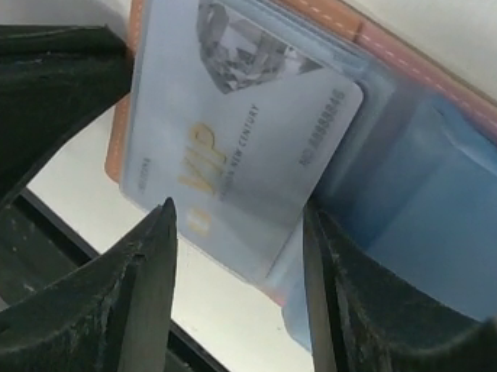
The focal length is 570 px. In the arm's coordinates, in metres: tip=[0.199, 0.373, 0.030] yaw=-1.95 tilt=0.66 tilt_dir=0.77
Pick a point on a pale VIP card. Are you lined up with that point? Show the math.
Pale VIP card: at (239, 117)
Going straight down, the gripper lands at: (252, 203)
Offset right in the image ≈ -0.002 m
Offset up in the image ≈ 0.027 m
Image right, in the arm's axes = (cos(yaw), sin(yaw)) = (cos(-1.95), sin(-1.95)) = (-0.370, -0.929)
Image up, in the arm's axes = (-sin(yaw), cos(yaw)) = (0.929, -0.370)
Move = offset right * image right + offset up * image up = -0.002 * (-0.370, -0.929) + 0.027 * (0.929, -0.370) = (0.026, -0.008) m
Goal = tip + move = (0.199, 0.373) + (0.026, -0.008) = (0.225, 0.365) m
Distance to move = sqrt(0.026^2 + (-0.008)^2) = 0.027 m
Lined up (within 0.02 m)? 0.027 >= 0.02, so no
